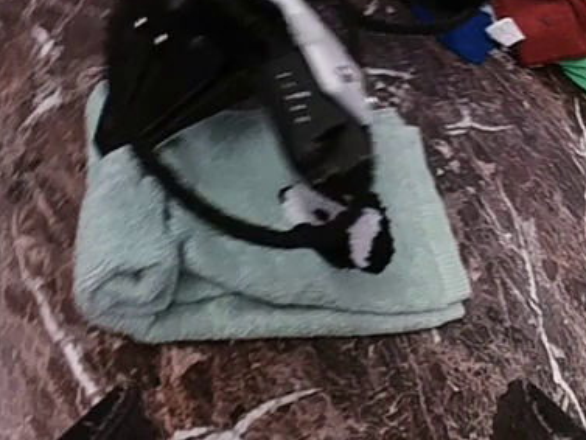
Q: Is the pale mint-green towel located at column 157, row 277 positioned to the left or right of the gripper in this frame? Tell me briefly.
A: left
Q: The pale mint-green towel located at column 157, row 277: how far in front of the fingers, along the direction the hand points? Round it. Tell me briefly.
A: Roughly 3 inches ahead of the tips.
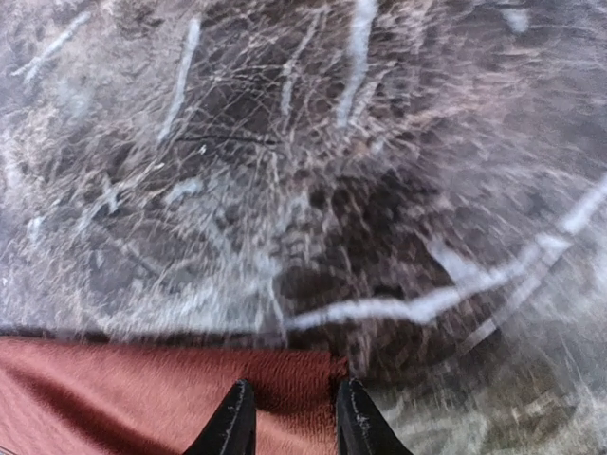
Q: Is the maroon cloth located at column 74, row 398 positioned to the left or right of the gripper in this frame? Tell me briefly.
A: left
